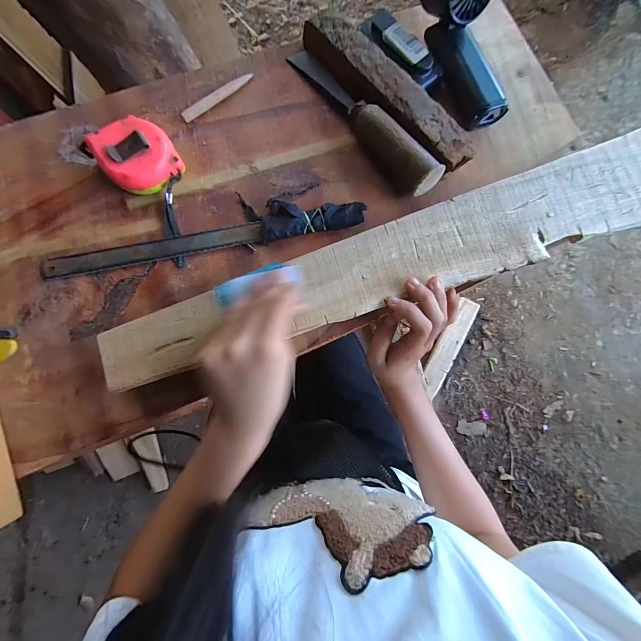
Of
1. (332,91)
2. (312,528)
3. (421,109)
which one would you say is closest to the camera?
(312,528)

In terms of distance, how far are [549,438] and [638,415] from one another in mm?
329

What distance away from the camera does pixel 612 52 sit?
51.14 inches

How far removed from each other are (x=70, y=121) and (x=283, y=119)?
21.6 cm

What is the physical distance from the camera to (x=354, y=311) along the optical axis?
27.8 centimetres

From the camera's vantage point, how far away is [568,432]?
1.147 meters

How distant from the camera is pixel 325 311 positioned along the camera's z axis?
0.903 ft

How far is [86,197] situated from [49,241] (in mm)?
54

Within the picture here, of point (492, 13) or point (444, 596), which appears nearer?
point (444, 596)

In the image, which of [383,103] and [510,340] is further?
[510,340]

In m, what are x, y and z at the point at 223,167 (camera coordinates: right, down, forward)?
(-0.101, -0.159, 0.314)

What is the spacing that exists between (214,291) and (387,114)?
0.245 m

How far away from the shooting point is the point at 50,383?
26.9 cm

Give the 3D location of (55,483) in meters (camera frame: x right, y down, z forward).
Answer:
(-0.868, 0.536, 0.992)

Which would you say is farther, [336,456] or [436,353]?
[436,353]

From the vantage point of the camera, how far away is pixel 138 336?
25.8 centimetres

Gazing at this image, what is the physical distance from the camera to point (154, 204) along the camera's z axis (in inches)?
11.85

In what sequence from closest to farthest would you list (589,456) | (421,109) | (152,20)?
(421,109) < (152,20) < (589,456)

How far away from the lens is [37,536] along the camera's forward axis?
0.988 m

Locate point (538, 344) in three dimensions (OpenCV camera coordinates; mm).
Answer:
(865, 96, 1201)

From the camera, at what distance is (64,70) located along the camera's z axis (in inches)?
37.26

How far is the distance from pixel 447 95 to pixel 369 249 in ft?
0.732

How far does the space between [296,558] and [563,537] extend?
4.600ft
